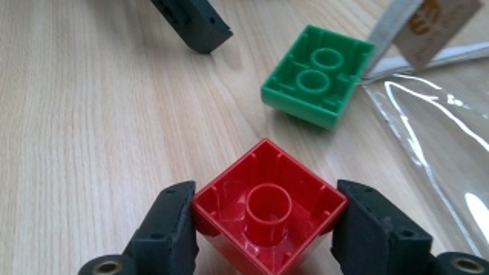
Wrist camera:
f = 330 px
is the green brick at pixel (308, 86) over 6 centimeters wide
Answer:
nope
